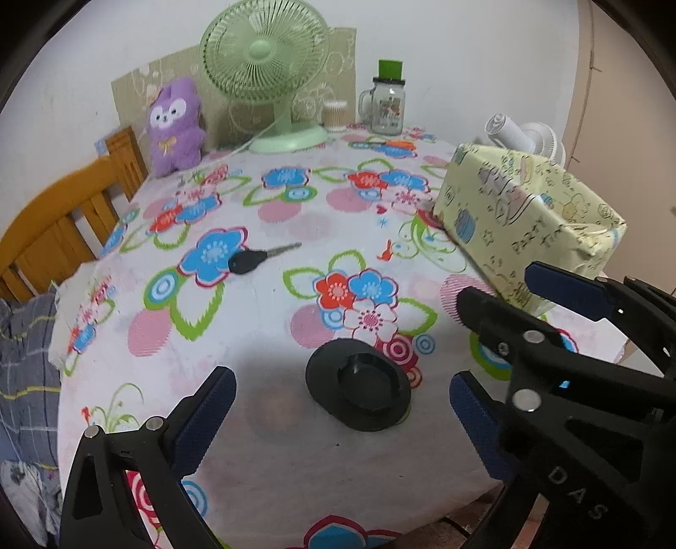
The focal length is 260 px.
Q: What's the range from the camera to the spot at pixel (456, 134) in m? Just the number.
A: 0.677
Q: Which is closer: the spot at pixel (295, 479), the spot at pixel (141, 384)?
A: spot at pixel (295, 479)
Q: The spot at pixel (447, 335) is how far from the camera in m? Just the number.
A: 0.187
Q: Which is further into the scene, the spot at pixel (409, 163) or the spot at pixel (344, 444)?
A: spot at pixel (409, 163)
